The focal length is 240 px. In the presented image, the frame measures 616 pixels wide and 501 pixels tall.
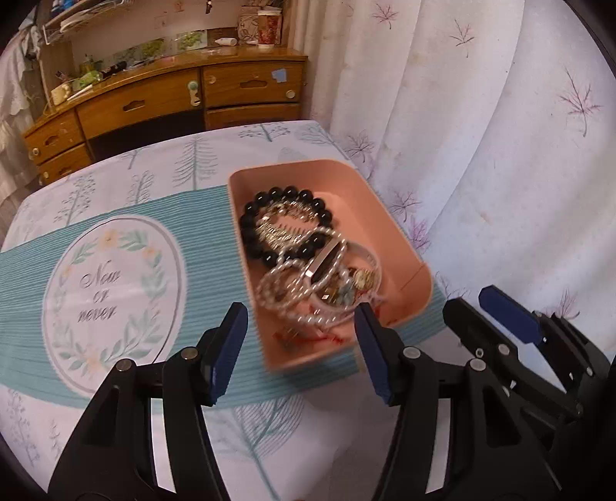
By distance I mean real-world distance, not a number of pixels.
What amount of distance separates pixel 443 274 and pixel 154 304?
38.4cm

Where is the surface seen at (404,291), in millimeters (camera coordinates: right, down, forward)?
(89, 42, 190)

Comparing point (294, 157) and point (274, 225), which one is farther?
point (294, 157)

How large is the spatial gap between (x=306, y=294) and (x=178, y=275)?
11.6cm

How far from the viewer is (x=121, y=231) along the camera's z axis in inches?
8.24

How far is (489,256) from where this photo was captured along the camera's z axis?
0.795 feet

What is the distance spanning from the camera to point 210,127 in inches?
28.51

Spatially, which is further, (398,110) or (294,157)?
(398,110)

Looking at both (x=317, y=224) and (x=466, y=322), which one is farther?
(x=317, y=224)

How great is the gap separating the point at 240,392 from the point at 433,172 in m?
0.426

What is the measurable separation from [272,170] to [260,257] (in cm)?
8.9

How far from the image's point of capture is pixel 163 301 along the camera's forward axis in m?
0.173

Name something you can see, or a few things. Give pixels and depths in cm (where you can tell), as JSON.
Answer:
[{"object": "gold comb", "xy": [277, 229], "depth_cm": 21.1}, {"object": "black bead bracelet", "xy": [285, 193]}, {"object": "leaf-print curtain", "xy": [481, 135], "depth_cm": 21.5}, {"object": "pink tray", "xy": [400, 247], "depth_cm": 18.7}]

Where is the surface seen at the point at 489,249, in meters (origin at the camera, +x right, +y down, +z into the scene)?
(0.245, 0.008, 0.238)

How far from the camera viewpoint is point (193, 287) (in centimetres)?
18.6

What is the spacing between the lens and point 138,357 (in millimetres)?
140

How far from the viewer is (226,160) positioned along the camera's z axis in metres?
0.296

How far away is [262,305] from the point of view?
17.2cm
